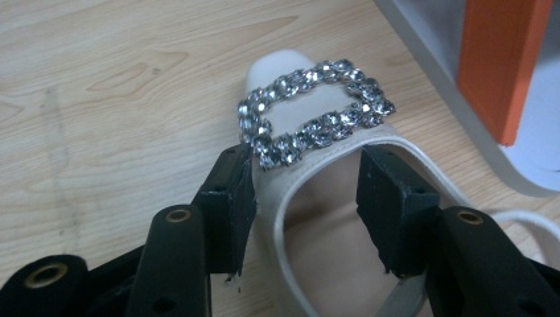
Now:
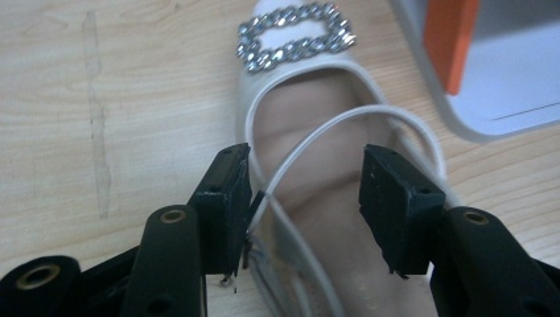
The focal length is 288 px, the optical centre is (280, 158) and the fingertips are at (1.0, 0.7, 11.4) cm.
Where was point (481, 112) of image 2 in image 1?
[545, 162]
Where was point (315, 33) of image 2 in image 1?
[338, 103]
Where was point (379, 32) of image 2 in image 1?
[398, 75]
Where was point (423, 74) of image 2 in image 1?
[461, 121]
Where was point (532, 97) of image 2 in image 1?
out of view
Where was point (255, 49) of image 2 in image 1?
[266, 135]
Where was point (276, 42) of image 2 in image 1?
[292, 123]
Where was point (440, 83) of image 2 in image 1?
[488, 132]
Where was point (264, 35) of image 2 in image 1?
[273, 112]
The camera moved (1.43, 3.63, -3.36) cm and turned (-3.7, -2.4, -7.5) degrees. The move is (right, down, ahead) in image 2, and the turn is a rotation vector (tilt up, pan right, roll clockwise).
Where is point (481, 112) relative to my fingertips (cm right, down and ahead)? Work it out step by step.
Match in image 1: (545, 162)
Lens distortion: small
Without the rotation = (545, 162) rotated by (3.7, 2.4, 7.5) degrees = (566, 180)
Shift in x = 566 - 481 = 85 px
Pixels from centre = 566 - 280 = 286 px
Depth = (focal length × move right - pixels from centre × move ahead) / shift = (288 × 1.43 - 286 × (-3.36)) / 85 = (411.84 - (-960.96)) / 85 = 1372.8 / 85 = 16.2 cm
Right of the camera ≈ 11.5 cm
Down from the camera ≈ -2.6 cm
Offset = (right, down, depth) - fingertips = (11.5, -2.6, 16.2) - (1.0, 0.7, 11.4) = (10.5, -3.3, 4.8) cm
Between the fingers? no
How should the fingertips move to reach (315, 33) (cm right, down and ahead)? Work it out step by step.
Match in image 1: (338, 103)
Lens distortion: small
Without the rotation = (338, 103) rotated by (3.7, 2.4, 7.5) degrees = (360, 92)
Shift in y = 92 - 33 = 59 px
Pixels from centre = 92 - 158 = -66 px
Depth = (focal length × move down - pixels from centre × move ahead) / shift = (288 × 3.63 - (-66) × (-3.36)) / 59 = (1045.44 - 221.76) / 59 = 823.68 / 59 = 14.0 cm
Right of the camera = (x - centre x) × depth / focal length = (315 - 280) × 14.0 / 288 = 1.7 cm
Down from the camera = (y - centre y) × depth / focal length = (33 - 158) × 14.0 / 288 = -6.1 cm
Offset = (right, down, depth) - fingertips = (1.7, -6.1, 14.0) - (1.0, 0.7, 11.4) = (0.7, -6.8, 2.6) cm
Between the fingers? no
